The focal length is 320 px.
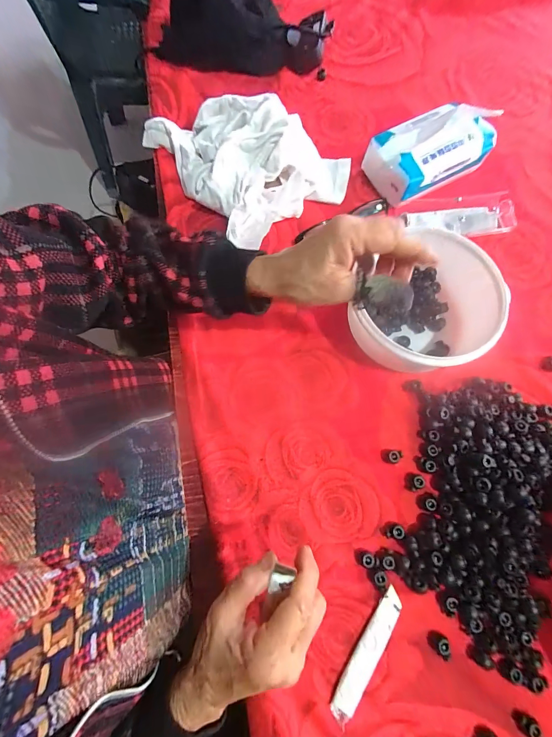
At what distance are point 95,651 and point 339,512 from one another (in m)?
0.233

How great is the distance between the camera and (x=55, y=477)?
0.192 meters

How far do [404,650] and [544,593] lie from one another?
0.152 m

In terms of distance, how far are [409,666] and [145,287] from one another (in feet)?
1.399

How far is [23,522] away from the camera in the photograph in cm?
17.0

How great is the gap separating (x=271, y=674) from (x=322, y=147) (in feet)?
2.076

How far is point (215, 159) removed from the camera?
438 mm

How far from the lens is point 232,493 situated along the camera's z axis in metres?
0.342

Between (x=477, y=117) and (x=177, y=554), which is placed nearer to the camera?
(x=177, y=554)

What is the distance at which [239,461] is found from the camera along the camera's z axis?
35.3 centimetres

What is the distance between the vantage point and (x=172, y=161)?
18.86 inches

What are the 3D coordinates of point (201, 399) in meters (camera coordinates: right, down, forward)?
(-0.086, 0.036, 0.376)

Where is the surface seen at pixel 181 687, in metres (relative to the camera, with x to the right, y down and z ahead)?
(-0.068, 0.228, 0.233)

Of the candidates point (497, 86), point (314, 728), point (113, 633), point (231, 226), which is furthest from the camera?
point (497, 86)

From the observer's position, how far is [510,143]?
0.505 metres

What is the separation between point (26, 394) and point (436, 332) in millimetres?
414

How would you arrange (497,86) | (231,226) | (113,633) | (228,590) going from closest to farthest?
(113,633) < (228,590) < (231,226) < (497,86)

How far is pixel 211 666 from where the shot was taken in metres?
0.226

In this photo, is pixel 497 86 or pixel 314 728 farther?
pixel 497 86

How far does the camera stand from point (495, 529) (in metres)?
0.313

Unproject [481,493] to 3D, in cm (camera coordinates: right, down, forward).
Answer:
(20.6, 12.4, 32.4)

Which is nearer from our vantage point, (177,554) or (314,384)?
(177,554)

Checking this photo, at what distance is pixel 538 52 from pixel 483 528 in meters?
0.817
